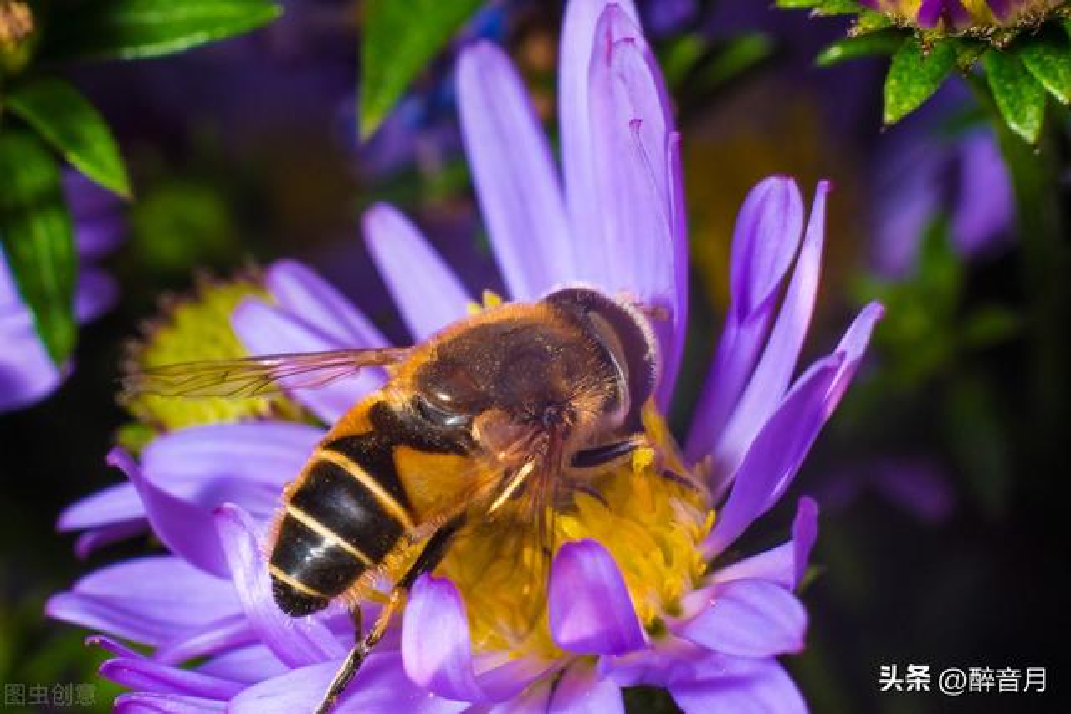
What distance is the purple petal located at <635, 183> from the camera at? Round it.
It's 3 in away.
